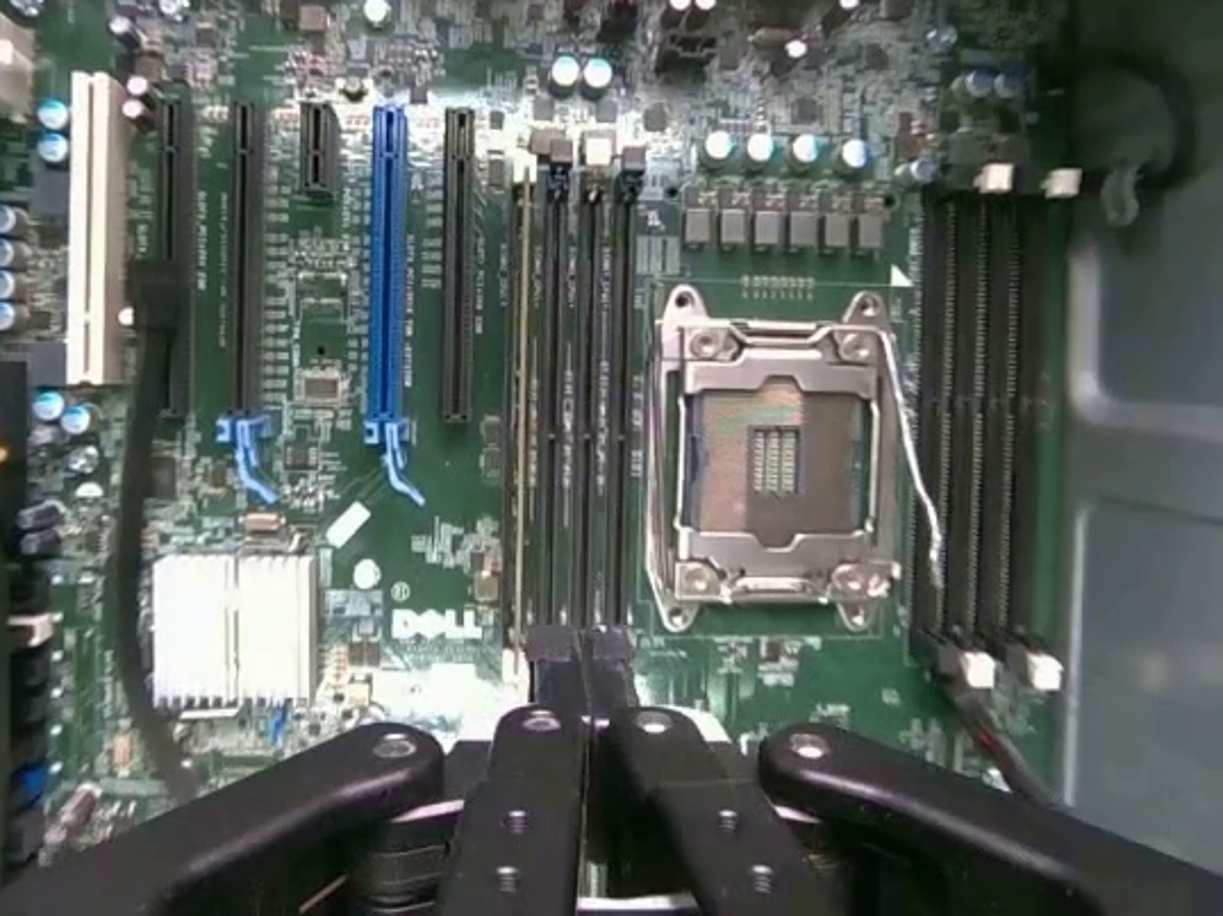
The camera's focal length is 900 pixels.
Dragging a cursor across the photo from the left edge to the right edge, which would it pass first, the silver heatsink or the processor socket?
the silver heatsink
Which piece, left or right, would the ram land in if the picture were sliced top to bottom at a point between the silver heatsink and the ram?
right
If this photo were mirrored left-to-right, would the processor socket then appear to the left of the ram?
yes
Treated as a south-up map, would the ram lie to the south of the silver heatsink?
yes
